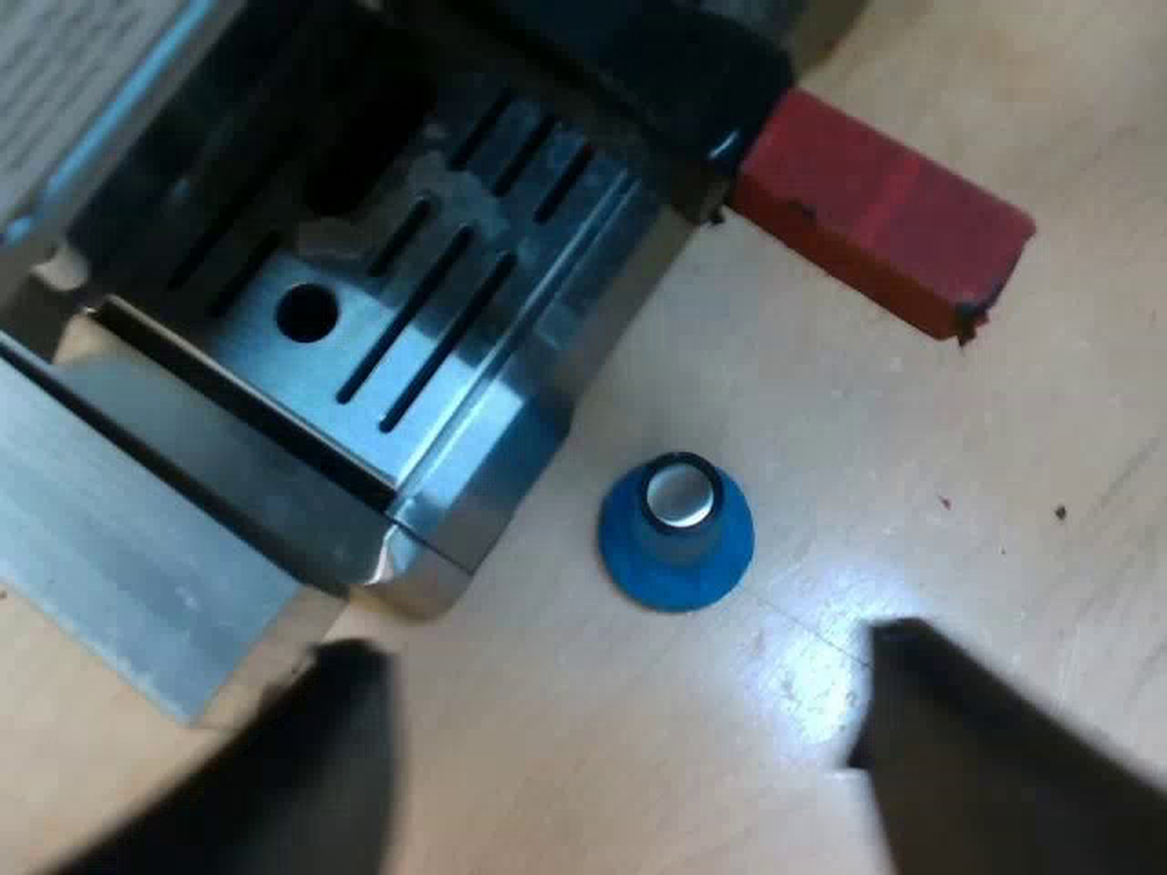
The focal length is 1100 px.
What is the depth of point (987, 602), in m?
0.359
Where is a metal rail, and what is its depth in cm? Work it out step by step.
Location: (110, 584)
Edges: (51, 616), (156, 478)
Span in pixels = sqrt((156 - 51)^2 + (616 - 478)^2) = 173 px
Real span: about 4.9 cm
Depth = focal length * real span / span in pixels = 1100 * 4.9 / 173 = 31.2 cm
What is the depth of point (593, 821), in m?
0.352
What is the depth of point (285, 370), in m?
0.332
